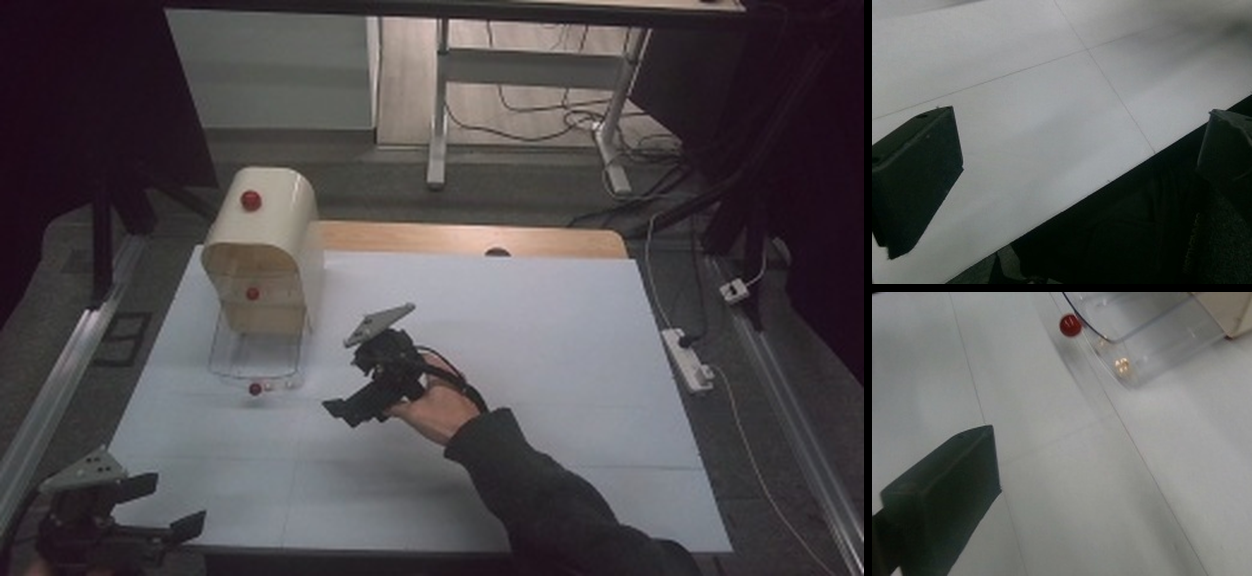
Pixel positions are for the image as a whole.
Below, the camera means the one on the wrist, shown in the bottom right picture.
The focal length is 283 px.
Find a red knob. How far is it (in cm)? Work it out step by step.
Pixel: (1069, 325)
Edges: (1062, 318), (1079, 334)
Size in the image = sqrt((1079 - 1062)**2 + (334 - 318)**2) = 23 px
Actual size ~ 1.7 cm
Distance = focal length * actual size / size in the image = 283 * 1.7 / 23 = 20.9 cm
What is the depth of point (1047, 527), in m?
0.17
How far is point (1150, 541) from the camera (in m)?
0.16
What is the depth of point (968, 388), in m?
0.23
